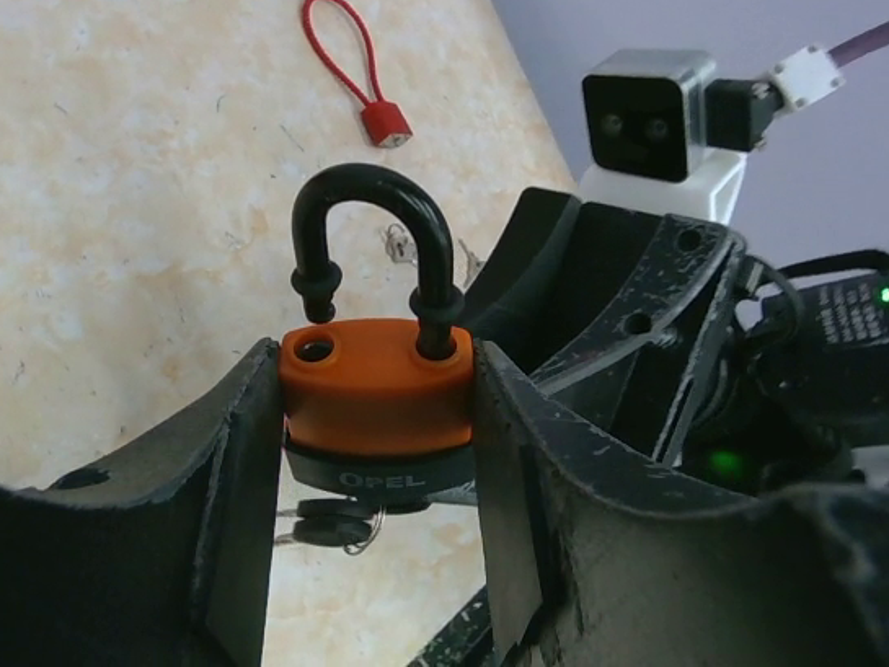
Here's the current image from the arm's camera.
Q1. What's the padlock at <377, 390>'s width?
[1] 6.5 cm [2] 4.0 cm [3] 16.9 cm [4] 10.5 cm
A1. [2]

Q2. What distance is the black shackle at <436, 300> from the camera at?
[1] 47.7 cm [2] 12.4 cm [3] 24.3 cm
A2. [2]

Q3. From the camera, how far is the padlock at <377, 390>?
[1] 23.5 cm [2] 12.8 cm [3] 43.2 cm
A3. [2]

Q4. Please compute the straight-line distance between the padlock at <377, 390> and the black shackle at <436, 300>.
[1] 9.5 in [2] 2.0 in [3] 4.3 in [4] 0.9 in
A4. [4]

